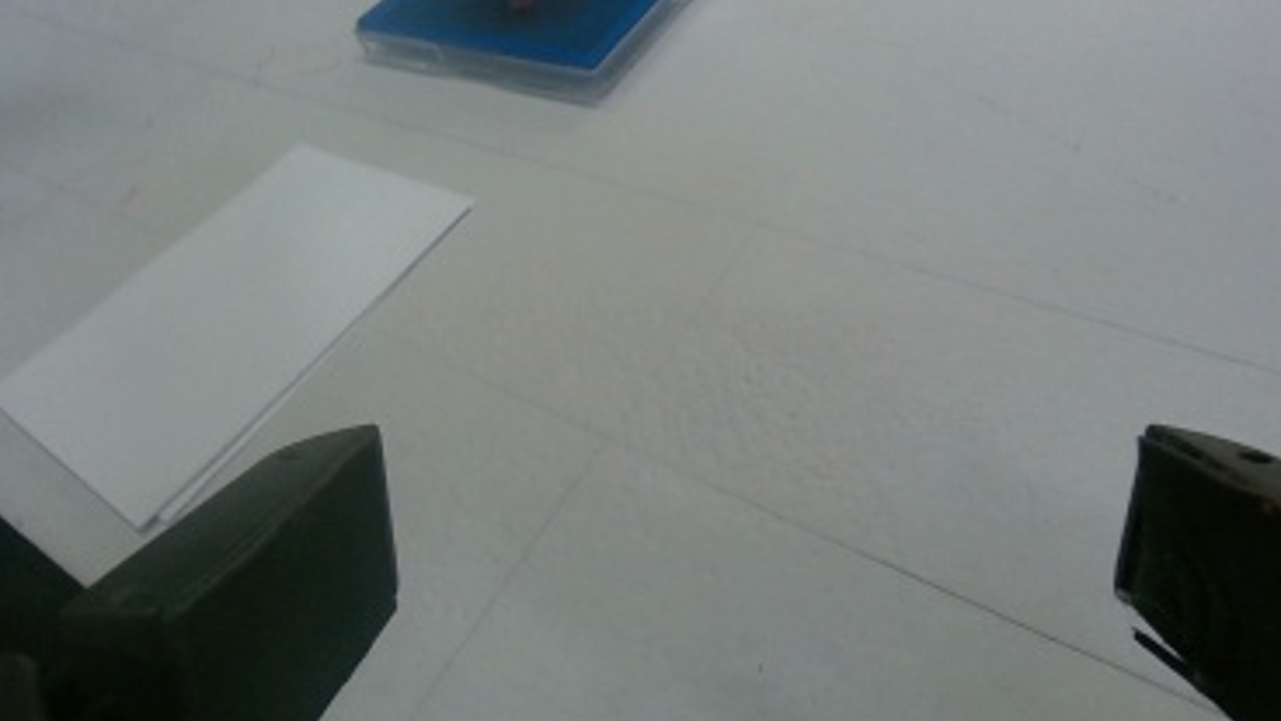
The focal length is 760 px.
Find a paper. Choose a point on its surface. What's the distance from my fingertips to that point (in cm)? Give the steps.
Where the fingertips would meet: at (744, 450), depth ≈ 11.2 cm
Paper: at (234, 332), depth ≈ 26.6 cm
Ahead = object depth − fingertip depth = 26.6 − 11.2 = 15.4 cm
Right of the fingertips ≈ -16.7 cm
Down from the fingertips ≈ -3.3 cm
Total distance = √(ahead² + right² + down²) = √(15.4² + (-16.7)² + (-3.3)²) = 23.0 cm
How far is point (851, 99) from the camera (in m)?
0.28
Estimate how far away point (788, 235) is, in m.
0.25
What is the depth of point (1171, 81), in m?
0.27
